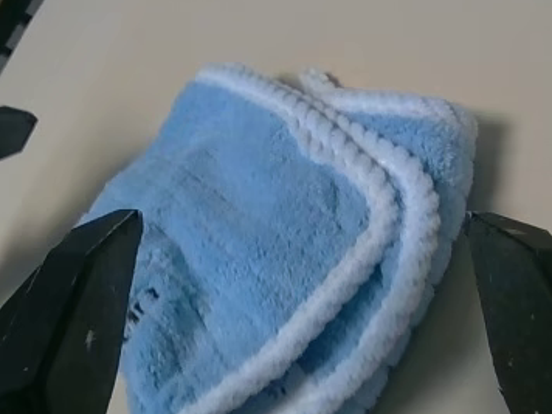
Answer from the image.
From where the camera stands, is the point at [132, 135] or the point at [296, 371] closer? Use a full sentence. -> Between the point at [132, 135] and the point at [296, 371], the one that comes first in depth is the point at [296, 371].
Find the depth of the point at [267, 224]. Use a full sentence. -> The point at [267, 224] appears at a camera distance of 17.8 cm.
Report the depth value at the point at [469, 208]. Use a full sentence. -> Seen from the camera, the point at [469, 208] lies at a depth of 17.4 cm.
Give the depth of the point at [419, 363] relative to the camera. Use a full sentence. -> The distance from the camera to the point at [419, 363] comes out to 16.3 cm.
